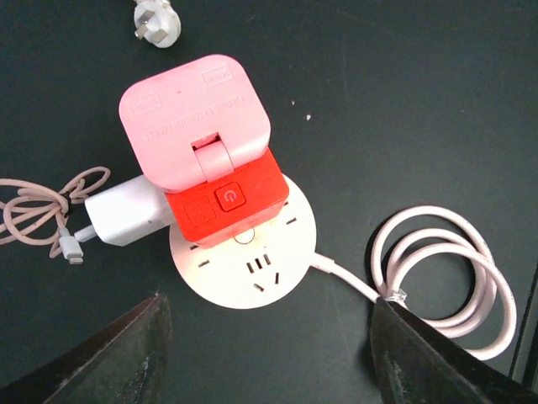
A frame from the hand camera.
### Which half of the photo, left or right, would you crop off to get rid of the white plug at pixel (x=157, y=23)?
left

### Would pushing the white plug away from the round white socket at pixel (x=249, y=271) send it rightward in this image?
no

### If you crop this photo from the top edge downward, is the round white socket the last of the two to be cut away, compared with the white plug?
yes

